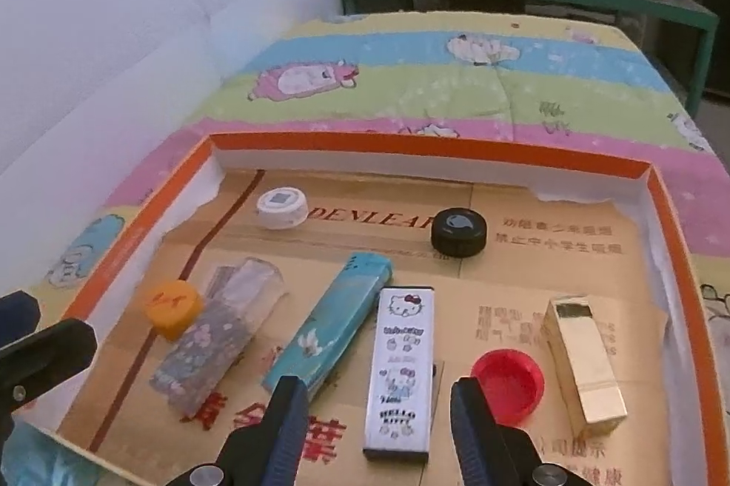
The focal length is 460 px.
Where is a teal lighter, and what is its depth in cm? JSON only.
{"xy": [327, 331], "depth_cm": 19.4}
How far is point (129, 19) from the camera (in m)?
0.319
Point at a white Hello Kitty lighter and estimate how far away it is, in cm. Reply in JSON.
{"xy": [402, 371], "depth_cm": 17.8}
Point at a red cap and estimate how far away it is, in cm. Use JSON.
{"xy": [507, 382], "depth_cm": 17.8}
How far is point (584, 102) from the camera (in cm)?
36.4
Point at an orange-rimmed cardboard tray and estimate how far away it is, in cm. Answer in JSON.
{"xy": [435, 157], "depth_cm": 27.5}
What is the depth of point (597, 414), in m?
0.152
